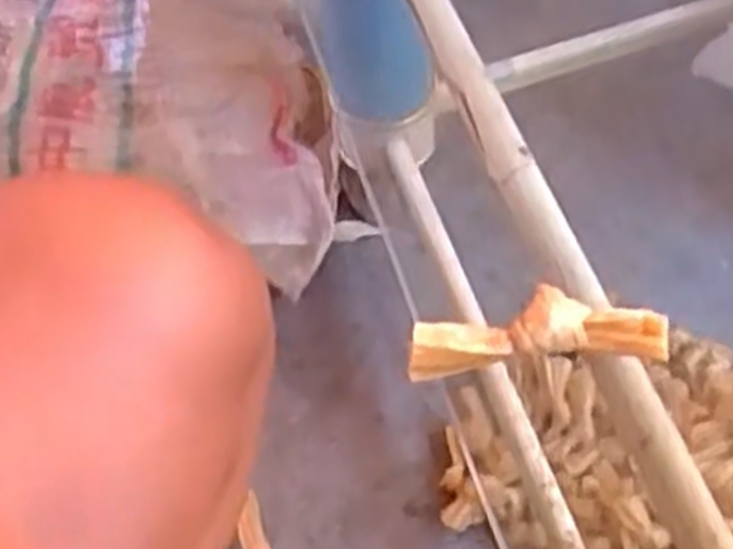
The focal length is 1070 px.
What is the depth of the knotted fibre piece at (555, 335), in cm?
31.8
